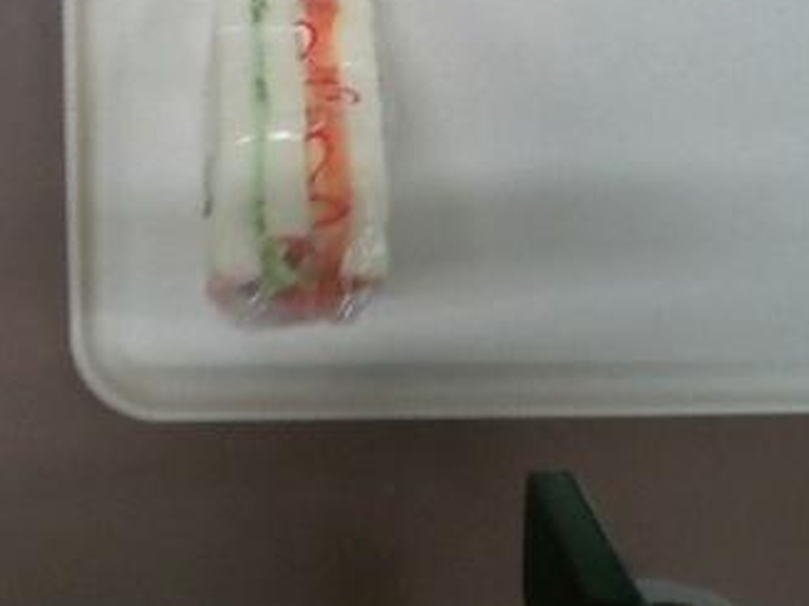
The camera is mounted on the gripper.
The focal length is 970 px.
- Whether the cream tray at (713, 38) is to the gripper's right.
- yep
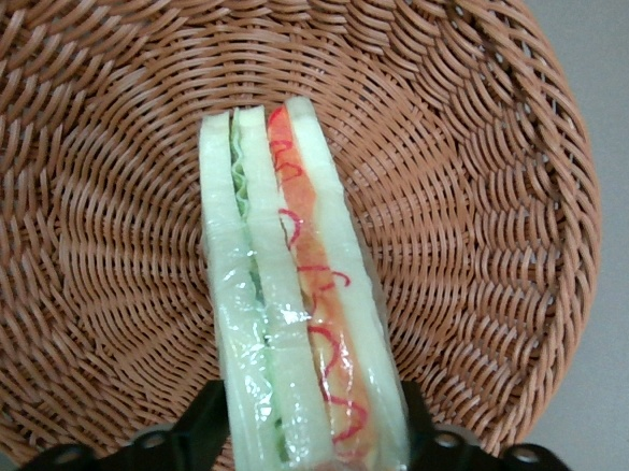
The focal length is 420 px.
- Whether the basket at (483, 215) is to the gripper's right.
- yep
